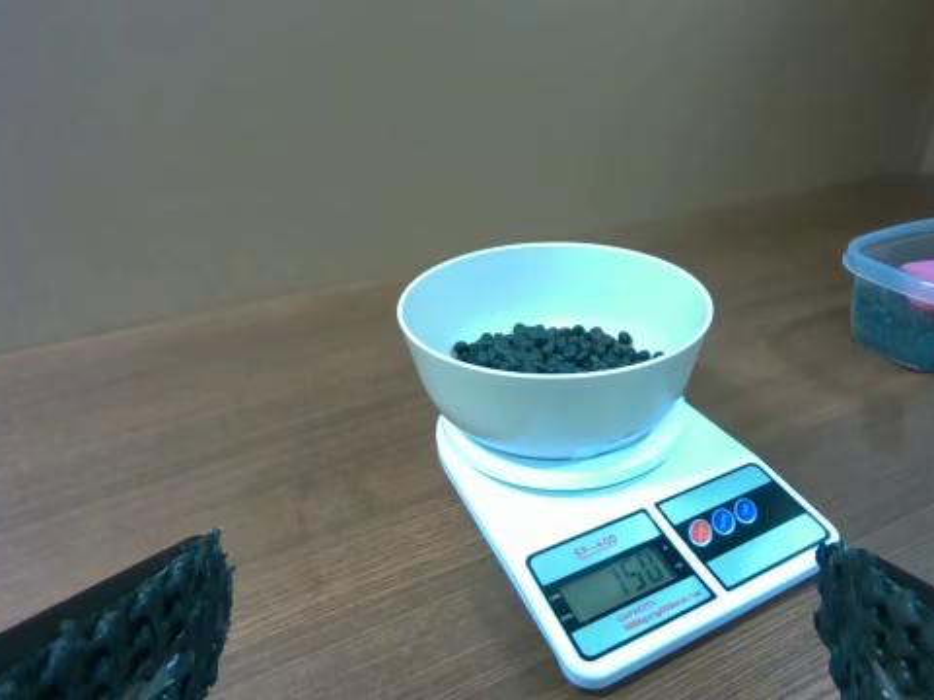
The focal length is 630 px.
1. Forward gap along the approach axis between gripper tips and the scale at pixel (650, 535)? [cm]
16.1 centimetres
2. Forward gap along the approach axis between gripper tips and the white bowl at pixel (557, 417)? [cm]
17.2 centimetres
3. sideways offset the scale vs gripper
[cm]
right by 5.3 centimetres
